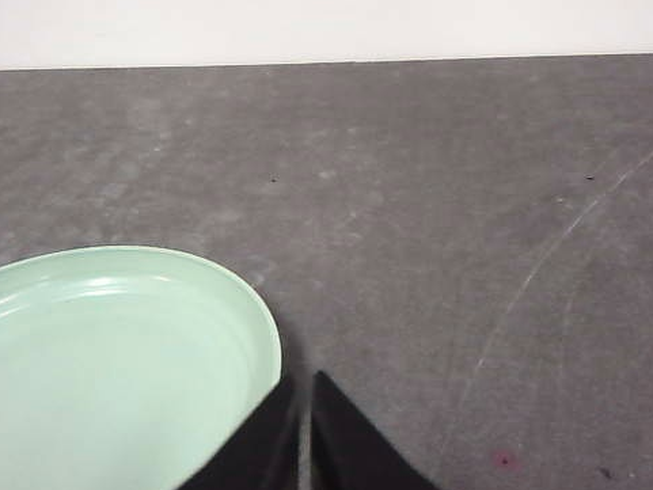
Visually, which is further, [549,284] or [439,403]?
[549,284]

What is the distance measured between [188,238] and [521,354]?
21.7 cm

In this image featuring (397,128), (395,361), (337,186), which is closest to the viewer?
(395,361)

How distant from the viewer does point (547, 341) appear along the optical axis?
306 mm

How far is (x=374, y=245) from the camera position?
384mm

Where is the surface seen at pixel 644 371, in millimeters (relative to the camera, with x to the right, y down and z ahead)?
(145, 58, 287)

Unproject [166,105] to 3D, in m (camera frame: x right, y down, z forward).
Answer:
(-0.161, -0.141, 0.610)

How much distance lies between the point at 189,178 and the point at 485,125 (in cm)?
25.5

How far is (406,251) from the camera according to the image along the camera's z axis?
1.230ft

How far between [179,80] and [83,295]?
0.392m

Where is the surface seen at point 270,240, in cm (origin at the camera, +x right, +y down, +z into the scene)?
(-3.6, -0.3, 39.1)

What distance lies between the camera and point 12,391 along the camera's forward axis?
0.284m

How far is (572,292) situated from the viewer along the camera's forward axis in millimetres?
337

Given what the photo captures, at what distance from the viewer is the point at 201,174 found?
0.476 meters

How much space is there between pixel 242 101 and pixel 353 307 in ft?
1.138

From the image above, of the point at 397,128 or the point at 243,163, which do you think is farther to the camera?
the point at 397,128

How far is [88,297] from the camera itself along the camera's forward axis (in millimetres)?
341

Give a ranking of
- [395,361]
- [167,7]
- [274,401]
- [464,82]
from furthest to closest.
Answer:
[167,7] > [464,82] > [395,361] > [274,401]

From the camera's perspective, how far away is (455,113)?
0.560 m

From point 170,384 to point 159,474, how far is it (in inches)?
1.97

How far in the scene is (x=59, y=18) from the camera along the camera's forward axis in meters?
0.690

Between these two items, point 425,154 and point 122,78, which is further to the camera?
point 122,78

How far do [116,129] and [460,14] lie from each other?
1.242 feet
